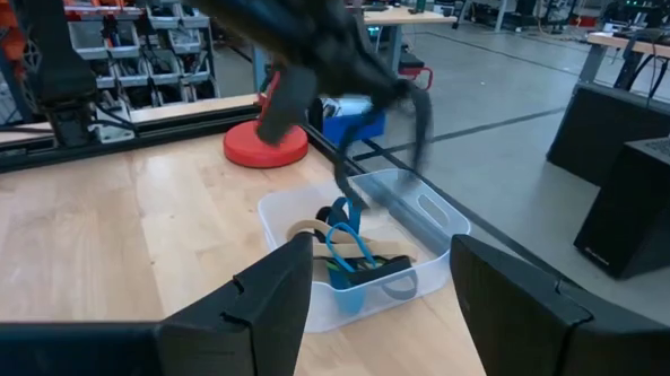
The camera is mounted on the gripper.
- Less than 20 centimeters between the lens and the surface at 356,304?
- no
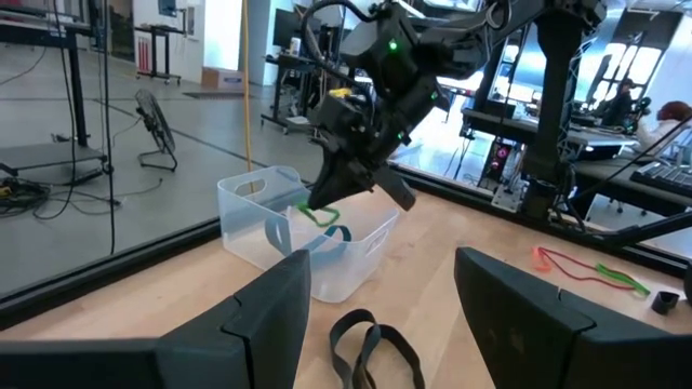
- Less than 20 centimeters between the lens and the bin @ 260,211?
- no
